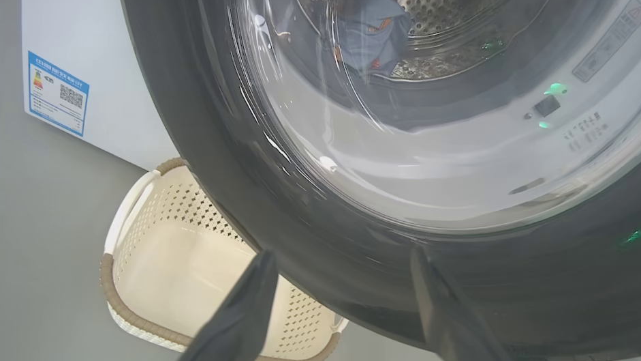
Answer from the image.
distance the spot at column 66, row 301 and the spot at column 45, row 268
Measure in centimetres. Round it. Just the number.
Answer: 5
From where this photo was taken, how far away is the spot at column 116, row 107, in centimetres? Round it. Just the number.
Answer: 41
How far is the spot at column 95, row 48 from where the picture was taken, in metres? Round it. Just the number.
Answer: 0.35
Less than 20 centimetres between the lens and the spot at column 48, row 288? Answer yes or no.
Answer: no
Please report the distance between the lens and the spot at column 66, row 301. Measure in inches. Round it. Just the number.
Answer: 16
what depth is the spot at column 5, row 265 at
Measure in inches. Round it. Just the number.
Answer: 15
